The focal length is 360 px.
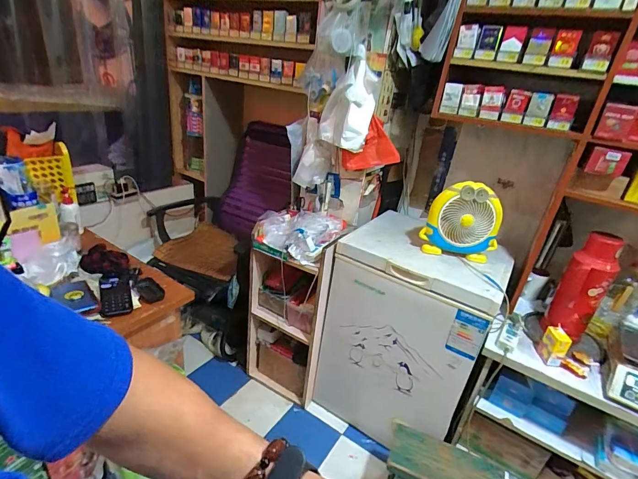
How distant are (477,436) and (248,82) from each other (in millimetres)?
1747

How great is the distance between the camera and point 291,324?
4.836 ft

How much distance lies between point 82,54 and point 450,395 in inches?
104.69

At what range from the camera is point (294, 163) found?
1477mm

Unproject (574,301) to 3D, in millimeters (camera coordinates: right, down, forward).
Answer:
(836, 201, 1162)

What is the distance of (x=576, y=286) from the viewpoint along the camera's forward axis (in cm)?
114.5

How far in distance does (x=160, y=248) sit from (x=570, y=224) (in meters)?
1.82

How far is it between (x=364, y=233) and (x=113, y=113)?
1.58m

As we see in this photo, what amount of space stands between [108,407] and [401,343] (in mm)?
1087

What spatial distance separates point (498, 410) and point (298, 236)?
3.072ft

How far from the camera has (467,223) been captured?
1.21 metres

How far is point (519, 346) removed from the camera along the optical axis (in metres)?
1.14

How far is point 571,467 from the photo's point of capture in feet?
4.01

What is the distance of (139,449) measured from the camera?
0.29 metres

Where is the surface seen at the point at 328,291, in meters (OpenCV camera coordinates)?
(0.035, 0.194, 1.342)

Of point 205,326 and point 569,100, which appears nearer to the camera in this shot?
point 569,100

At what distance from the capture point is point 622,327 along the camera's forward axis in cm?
117.5

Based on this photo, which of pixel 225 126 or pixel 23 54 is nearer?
pixel 23 54

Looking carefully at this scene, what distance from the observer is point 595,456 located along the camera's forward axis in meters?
1.13

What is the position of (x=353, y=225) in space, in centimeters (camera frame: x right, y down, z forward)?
(13.6, -5.4, 141.9)

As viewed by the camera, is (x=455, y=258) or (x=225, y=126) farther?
(x=225, y=126)

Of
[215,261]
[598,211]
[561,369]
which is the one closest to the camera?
[561,369]

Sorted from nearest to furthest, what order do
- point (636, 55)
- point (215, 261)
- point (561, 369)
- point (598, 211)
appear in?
point (636, 55), point (561, 369), point (598, 211), point (215, 261)
